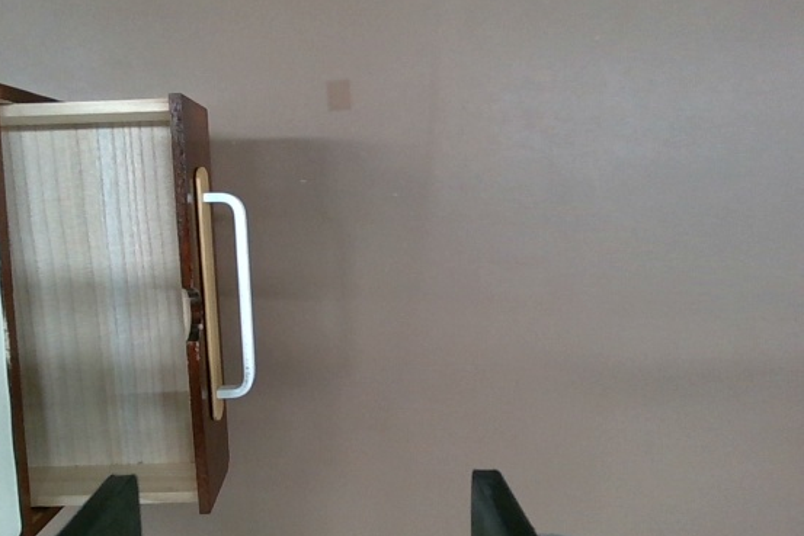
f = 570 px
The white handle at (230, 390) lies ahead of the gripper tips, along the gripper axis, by 28.7 cm.
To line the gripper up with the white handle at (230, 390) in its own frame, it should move 7.9 cm left and 9.2 cm down.
